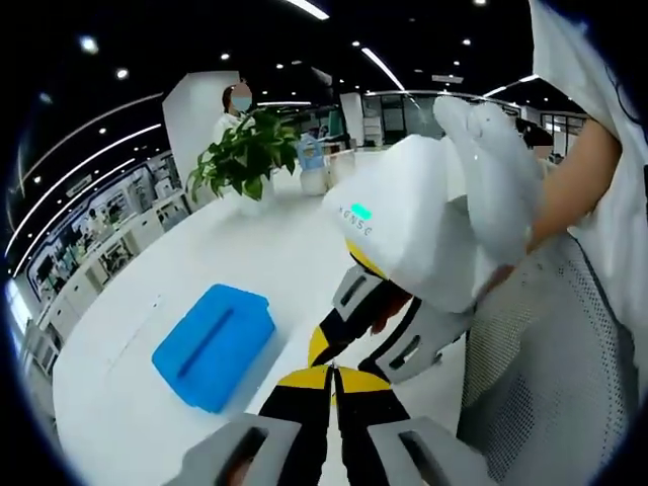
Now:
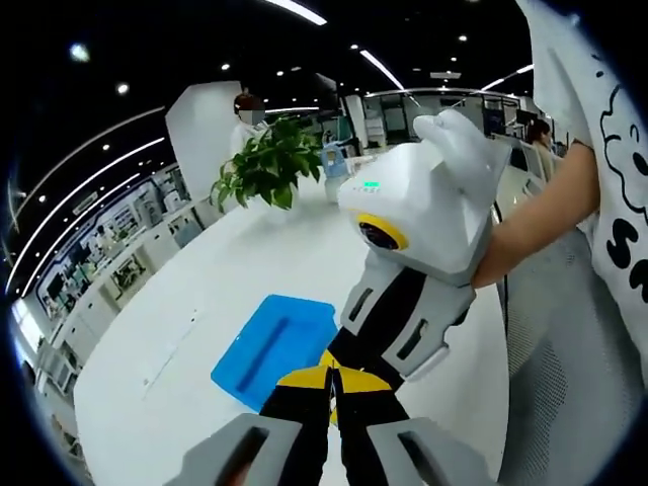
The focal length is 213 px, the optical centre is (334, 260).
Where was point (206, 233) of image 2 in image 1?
[185, 221]
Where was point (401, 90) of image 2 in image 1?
[402, 91]
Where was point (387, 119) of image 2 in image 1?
[385, 119]
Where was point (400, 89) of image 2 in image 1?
[401, 90]
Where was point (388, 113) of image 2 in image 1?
[387, 113]
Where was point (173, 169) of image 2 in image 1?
[168, 156]
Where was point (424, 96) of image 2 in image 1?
[425, 99]
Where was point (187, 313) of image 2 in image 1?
[151, 298]
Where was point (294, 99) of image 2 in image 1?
[293, 93]
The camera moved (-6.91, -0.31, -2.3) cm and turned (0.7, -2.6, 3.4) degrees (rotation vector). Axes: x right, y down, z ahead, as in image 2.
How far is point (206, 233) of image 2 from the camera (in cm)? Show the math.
In image 1: (185, 221)
Lens distortion: too large to triangulate
Estimated depth: about 89.8 cm
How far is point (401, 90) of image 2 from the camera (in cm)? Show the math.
In image 1: (402, 91)
Lens distortion: too large to triangulate
Estimated depth: about 386.1 cm
